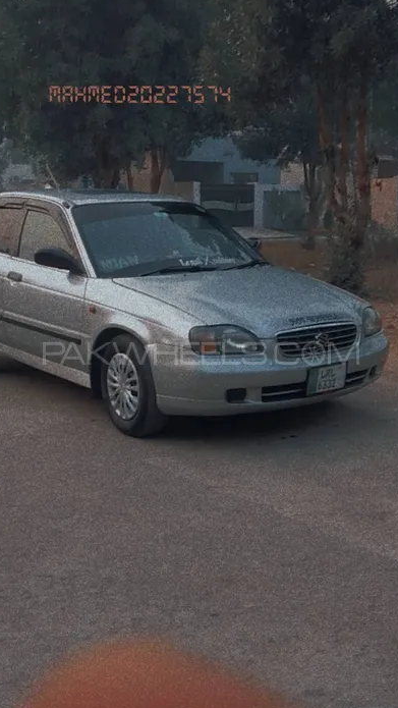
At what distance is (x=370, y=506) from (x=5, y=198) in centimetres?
458

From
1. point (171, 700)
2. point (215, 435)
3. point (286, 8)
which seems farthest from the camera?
point (286, 8)

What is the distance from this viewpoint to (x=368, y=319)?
262 inches

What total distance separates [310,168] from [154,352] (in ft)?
67.0

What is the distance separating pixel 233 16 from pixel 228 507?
932cm

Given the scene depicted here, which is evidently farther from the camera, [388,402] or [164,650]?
[388,402]

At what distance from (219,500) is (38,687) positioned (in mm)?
1980

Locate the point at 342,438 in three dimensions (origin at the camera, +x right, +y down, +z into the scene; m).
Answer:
(0.96, 0.56, 6.28)

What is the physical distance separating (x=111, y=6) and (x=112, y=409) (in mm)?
12079

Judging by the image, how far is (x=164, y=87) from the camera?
57.0ft

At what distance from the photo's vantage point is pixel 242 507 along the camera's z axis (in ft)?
16.4

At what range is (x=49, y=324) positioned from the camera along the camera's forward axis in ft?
22.9

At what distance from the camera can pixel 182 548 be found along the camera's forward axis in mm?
4477

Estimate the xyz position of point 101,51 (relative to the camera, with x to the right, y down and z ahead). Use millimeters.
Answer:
(-1750, -5414, 16893)

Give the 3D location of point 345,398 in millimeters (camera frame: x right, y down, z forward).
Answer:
(1150, 351, 7396)

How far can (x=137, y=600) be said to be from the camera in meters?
3.94

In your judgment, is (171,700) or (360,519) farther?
(360,519)

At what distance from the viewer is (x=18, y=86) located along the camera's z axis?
1737 cm

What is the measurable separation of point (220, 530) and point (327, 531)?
20.9 inches

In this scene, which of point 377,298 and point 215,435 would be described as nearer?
point 215,435

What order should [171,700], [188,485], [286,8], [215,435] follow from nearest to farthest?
[171,700] < [188,485] < [215,435] < [286,8]

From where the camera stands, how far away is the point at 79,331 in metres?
6.68

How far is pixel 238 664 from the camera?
11.3 feet
